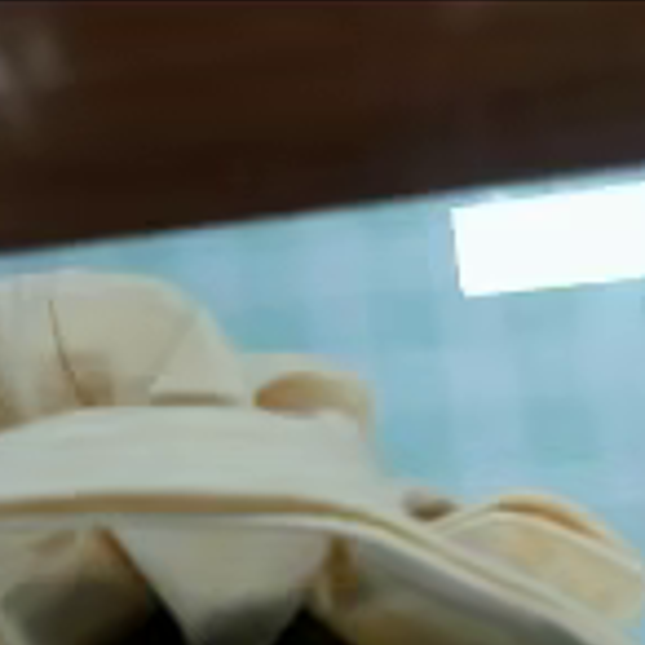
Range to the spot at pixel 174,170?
The spot at pixel 174,170 sits about 691 mm away.
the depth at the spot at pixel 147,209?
It's about 677 mm away.
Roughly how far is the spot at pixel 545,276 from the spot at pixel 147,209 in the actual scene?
roughly 259 mm
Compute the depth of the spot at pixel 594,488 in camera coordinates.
556 mm or so.
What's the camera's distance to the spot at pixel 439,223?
About 623 mm from the camera.
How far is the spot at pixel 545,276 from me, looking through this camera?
Maybe 604 mm.
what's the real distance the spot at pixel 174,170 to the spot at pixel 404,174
Somewhere around 153 mm.
